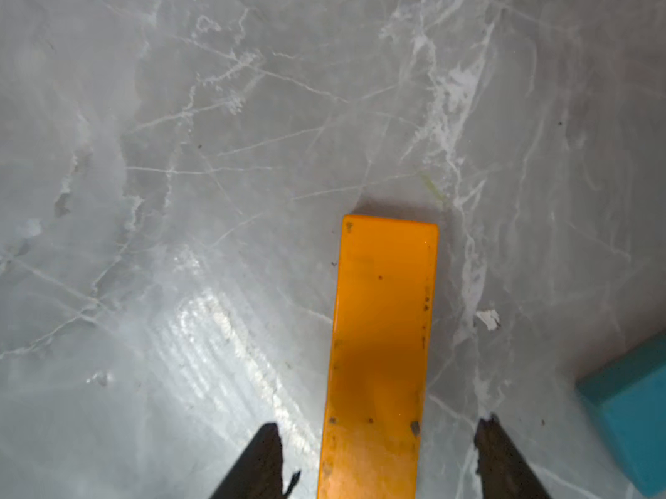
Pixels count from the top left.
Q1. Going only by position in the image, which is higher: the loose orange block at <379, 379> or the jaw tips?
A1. the loose orange block at <379, 379>

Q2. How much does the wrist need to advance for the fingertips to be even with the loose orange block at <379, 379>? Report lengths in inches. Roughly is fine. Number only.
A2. 1

